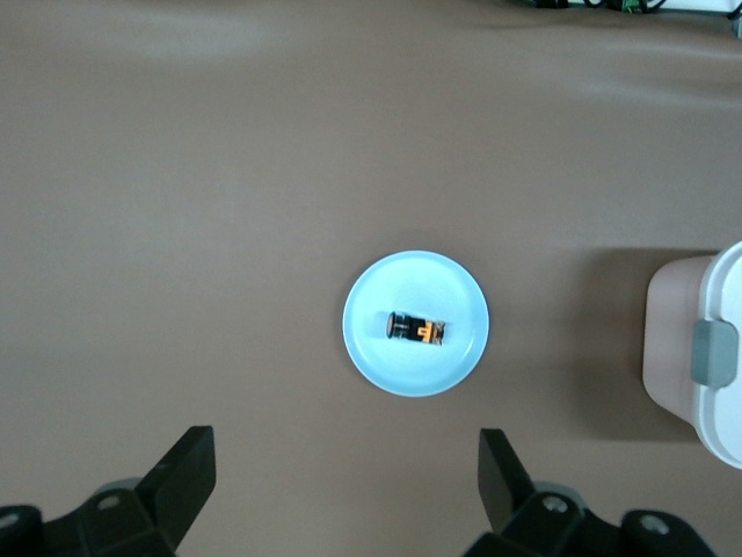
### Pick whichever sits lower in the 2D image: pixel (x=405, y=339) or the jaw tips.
the jaw tips

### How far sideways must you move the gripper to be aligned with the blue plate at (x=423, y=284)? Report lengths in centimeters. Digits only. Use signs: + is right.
+7.3

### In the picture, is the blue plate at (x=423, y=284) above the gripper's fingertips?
yes

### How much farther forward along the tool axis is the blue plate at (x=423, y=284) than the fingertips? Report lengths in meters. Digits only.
0.423

